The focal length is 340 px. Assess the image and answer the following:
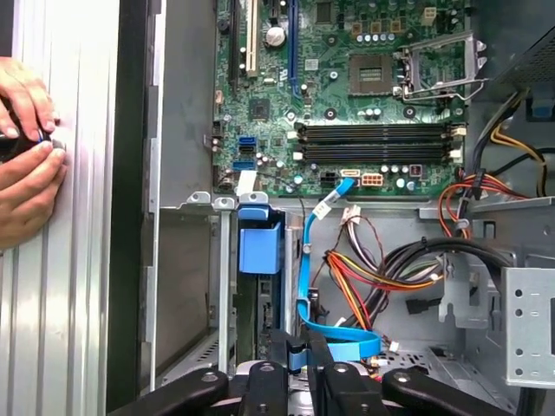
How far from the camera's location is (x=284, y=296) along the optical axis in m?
0.210

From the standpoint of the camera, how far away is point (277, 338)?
0.501 ft

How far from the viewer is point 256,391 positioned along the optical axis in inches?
3.75

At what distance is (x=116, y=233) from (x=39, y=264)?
0.928 feet

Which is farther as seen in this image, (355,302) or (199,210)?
(355,302)

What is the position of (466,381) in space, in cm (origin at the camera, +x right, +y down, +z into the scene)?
(15.0, 13.5, 27.0)

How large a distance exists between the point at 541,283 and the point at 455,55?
24.1cm

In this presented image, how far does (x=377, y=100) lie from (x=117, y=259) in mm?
271

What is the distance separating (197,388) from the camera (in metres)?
0.097

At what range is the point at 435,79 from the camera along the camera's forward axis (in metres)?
0.326

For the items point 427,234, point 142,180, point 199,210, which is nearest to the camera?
point 142,180

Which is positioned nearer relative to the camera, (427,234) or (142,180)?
(142,180)

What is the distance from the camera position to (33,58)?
1.357 ft

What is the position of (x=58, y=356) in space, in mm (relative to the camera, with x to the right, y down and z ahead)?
(-256, 169, 396)

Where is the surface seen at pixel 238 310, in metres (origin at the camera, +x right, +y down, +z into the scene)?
(-0.023, 0.060, 0.208)

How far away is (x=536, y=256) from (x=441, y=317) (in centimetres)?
9.5

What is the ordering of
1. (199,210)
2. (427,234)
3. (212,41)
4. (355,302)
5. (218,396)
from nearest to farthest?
(218,396), (199,210), (355,302), (427,234), (212,41)

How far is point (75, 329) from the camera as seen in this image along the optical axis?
1.300 ft

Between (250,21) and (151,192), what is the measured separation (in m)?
0.233

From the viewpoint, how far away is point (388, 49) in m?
0.333

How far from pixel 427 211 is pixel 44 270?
1.420 feet

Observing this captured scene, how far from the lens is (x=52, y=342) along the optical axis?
1.306 ft

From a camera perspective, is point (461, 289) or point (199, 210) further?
point (461, 289)
